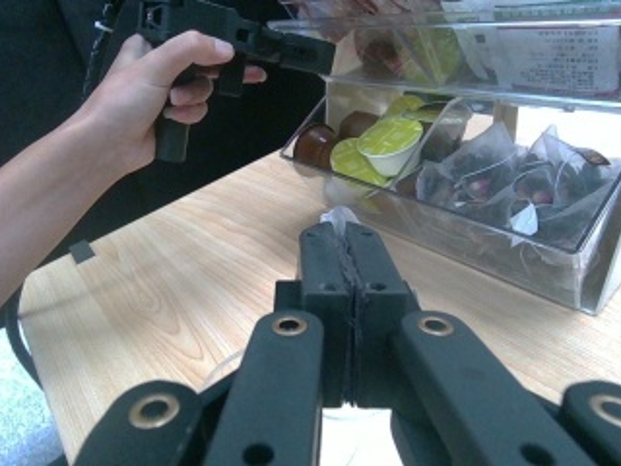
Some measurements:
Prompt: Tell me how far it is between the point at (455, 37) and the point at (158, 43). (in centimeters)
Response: 19.6cm.

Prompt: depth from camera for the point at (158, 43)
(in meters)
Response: 0.282m.

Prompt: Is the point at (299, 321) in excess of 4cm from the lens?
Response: Yes.

